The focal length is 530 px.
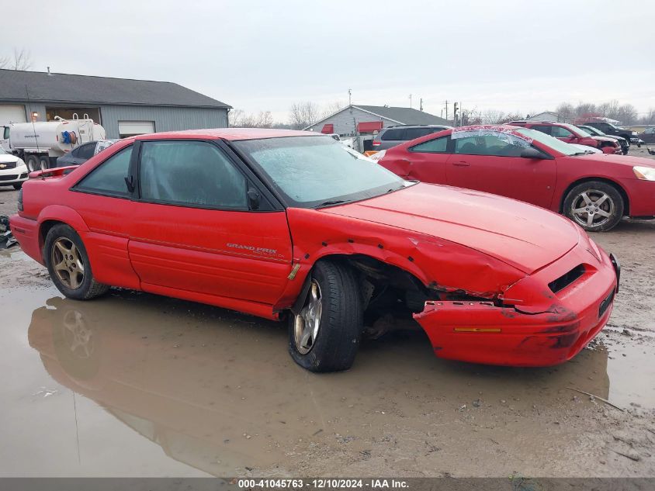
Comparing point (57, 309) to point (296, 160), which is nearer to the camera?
point (296, 160)

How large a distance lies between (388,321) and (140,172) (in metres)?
2.25

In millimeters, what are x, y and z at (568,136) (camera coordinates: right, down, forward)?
(6977, -3146, 15419)

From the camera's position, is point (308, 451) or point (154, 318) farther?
point (154, 318)

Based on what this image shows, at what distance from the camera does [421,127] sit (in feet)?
56.3

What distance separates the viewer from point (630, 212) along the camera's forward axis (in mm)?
6722

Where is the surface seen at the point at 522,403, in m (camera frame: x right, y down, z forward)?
(1.07, 0.87, 2.91)

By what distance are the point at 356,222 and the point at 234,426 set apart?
1.33 m

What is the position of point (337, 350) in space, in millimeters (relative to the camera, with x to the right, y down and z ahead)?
(58, 628, 3168)

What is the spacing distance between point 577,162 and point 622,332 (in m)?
3.74

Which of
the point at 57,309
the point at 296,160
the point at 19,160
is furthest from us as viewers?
the point at 19,160

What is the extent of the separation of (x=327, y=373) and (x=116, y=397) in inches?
49.8

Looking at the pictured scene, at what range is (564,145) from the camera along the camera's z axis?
760 cm

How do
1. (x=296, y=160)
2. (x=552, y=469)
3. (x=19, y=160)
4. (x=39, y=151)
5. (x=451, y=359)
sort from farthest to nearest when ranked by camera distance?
(x=39, y=151), (x=19, y=160), (x=296, y=160), (x=451, y=359), (x=552, y=469)

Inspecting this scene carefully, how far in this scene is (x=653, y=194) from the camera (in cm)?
657

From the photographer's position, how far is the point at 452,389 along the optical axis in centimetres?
309

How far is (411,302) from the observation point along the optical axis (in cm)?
339

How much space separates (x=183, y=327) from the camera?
4.17 meters

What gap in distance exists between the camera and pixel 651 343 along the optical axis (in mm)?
3566

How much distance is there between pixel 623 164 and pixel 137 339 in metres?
6.11

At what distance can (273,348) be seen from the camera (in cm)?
375

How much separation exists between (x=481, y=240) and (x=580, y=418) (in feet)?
3.46

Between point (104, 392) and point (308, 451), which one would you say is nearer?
point (308, 451)
